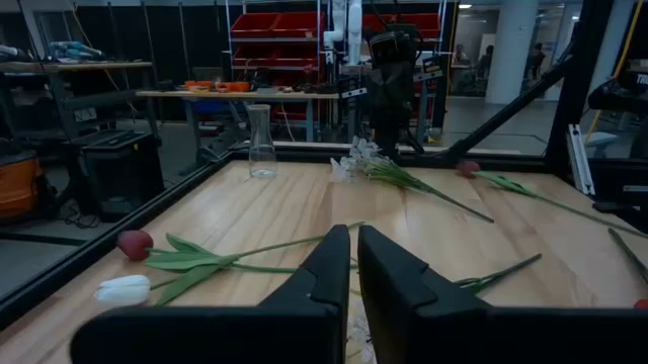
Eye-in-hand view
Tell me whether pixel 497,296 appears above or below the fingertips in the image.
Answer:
below
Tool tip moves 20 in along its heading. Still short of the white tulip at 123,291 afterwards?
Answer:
no
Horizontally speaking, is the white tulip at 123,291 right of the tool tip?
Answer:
no
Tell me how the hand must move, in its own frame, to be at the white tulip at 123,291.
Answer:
8.2 in to the left, 5.9 in down and 6.4 in forward
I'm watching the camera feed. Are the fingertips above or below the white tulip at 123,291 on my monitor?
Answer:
above
